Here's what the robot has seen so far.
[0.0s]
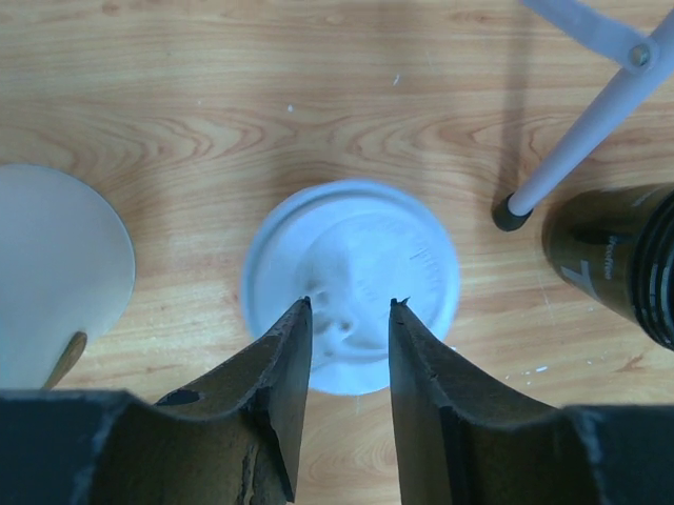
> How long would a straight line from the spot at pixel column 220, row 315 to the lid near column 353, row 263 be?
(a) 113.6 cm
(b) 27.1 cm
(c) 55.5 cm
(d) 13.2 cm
d
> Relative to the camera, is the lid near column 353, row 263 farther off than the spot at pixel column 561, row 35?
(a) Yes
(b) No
b
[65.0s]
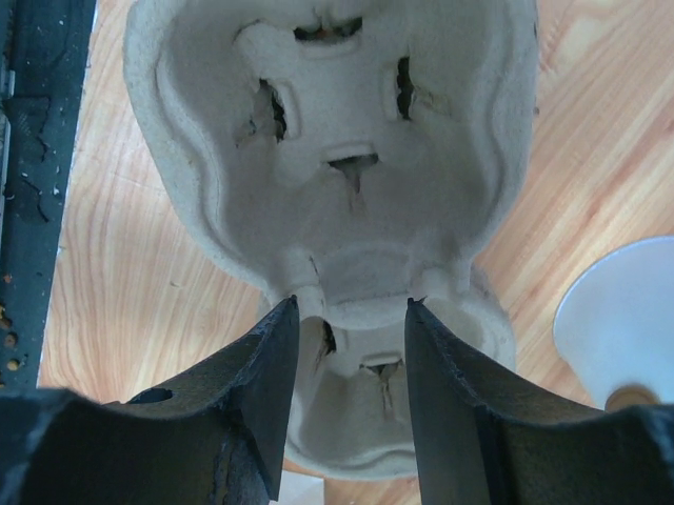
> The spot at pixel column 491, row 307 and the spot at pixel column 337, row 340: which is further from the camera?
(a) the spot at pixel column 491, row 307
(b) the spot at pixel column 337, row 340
b
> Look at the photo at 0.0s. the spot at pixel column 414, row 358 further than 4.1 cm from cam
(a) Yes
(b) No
a
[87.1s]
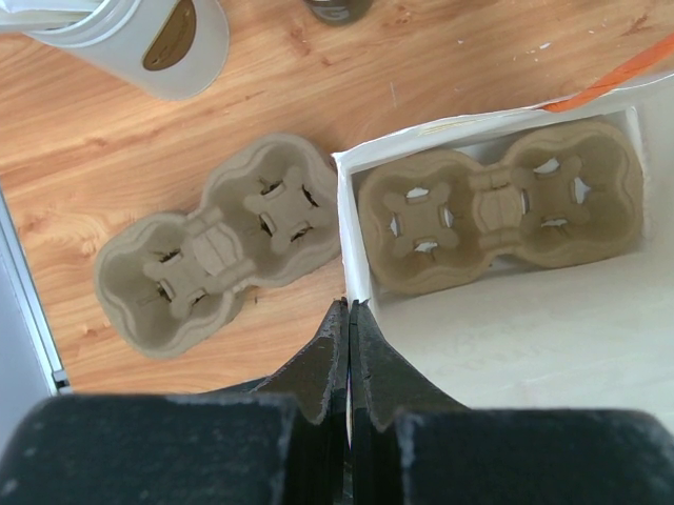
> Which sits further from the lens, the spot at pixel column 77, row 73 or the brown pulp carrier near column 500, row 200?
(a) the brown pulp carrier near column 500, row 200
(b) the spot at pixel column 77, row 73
b
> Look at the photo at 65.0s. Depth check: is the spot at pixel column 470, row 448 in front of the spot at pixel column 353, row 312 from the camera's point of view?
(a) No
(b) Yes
b
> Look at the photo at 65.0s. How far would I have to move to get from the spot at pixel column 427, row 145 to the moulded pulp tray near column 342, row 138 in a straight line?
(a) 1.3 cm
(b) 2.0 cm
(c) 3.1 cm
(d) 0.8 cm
c
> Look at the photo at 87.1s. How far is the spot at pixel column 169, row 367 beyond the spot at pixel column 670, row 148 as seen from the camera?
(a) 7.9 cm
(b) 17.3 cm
b
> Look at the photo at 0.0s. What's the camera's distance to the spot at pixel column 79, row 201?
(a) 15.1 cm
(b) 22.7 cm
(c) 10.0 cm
b
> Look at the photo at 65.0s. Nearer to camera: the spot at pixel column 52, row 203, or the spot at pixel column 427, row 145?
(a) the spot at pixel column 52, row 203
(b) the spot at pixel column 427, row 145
b
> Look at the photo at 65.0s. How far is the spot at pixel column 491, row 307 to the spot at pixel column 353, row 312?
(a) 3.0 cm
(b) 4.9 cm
b
